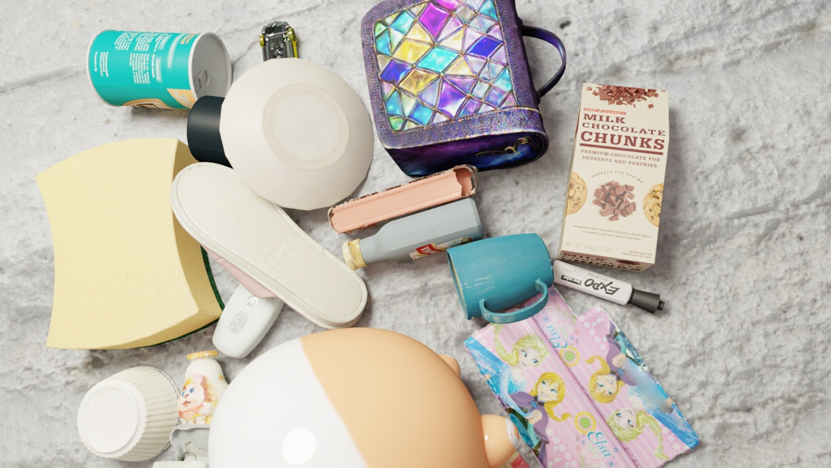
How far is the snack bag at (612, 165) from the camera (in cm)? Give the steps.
Edge pixels: (631, 87), (605, 266)
True span ~ 20.4 cm
Span in the image = sqrt((631 - 605)**2 + (266 - 87)**2) = 181 px
Focal length ~ 600 px
Distance from the camera = focal length * true span / span in the image = 600 * 20.4 / 181 = 67.6 cm
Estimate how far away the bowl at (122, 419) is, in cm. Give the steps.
Edge pixels: (77, 414), (177, 414)
True span ~ 12.1 cm
Span in the image = 177 - 77 = 100 px
Distance from the camera = focal length * true span / span in the image = 600 * 12.1 / 100 = 72.6 cm
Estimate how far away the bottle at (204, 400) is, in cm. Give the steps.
Edge pixels: (211, 350), (195, 432)
True span ~ 9.8 cm
Span in the image = sqrt((211 - 195)**2 + (432 - 350)**2) = 84 px
Distance from the camera = focal length * true span / span in the image = 600 * 9.8 / 84 = 70.0 cm
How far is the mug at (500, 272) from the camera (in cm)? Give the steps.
Edge pixels: (452, 278), (553, 278)
True span ~ 11.1 cm
Span in the image = 553 - 452 = 101 px
Distance from the camera = focal length * true span / span in the image = 600 * 11.1 / 101 = 65.9 cm
